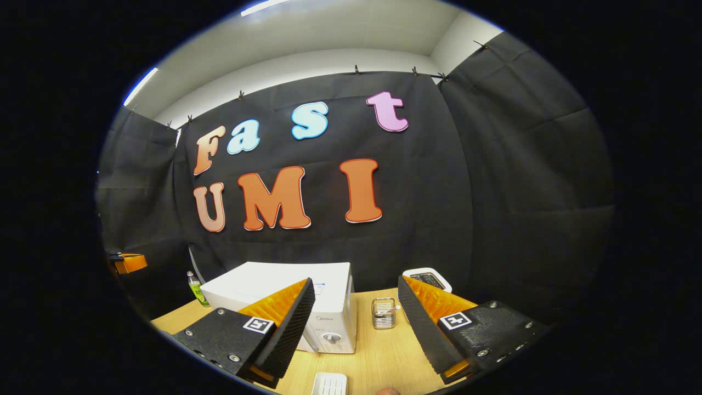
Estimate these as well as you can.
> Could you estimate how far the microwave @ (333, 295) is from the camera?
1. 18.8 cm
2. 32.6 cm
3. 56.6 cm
2
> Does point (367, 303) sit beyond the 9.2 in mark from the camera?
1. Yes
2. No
1
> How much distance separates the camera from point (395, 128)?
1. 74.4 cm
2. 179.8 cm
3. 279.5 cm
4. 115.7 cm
1
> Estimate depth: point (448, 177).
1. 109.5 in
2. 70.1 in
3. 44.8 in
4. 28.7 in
4
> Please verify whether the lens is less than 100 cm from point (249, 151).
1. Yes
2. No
1
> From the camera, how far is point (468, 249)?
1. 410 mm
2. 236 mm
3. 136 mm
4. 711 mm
4
